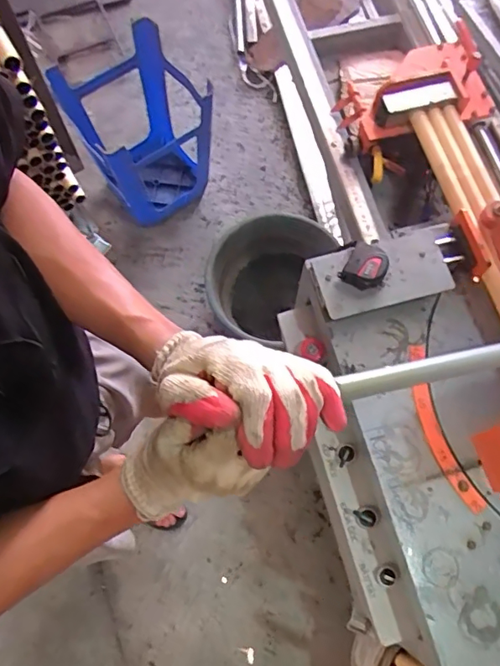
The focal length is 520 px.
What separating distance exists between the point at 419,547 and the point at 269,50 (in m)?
1.641

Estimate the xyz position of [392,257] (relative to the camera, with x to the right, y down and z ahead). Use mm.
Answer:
(222, -119, 816)

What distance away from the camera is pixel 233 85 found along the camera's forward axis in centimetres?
179.1

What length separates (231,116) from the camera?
1752mm

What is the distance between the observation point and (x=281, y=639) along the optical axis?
4.210 ft

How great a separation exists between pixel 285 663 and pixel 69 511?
1095mm

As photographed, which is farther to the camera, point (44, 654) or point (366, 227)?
point (44, 654)

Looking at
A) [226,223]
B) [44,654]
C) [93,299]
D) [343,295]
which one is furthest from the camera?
[226,223]

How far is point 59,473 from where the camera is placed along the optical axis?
44.9 cm

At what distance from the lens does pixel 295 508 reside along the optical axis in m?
1.389

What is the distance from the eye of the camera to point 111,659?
4.230 ft

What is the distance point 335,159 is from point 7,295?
0.771 metres

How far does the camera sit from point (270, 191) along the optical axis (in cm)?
167.7

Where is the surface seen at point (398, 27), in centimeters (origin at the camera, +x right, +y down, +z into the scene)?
(31.2, -64.0, 109.3)

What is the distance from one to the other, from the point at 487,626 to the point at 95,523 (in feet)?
1.820

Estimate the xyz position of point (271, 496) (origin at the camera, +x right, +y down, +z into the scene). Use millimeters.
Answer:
(57, 441, 1403)

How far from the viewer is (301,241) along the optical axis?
4.843ft

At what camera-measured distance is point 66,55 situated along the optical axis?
5.933 ft

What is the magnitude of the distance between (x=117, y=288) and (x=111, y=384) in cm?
29.5

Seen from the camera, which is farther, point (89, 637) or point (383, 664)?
point (89, 637)

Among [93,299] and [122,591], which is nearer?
[93,299]

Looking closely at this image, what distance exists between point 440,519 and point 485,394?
0.192 m

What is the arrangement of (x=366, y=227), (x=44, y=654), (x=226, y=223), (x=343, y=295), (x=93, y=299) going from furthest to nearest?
(x=226, y=223) → (x=44, y=654) → (x=366, y=227) → (x=343, y=295) → (x=93, y=299)
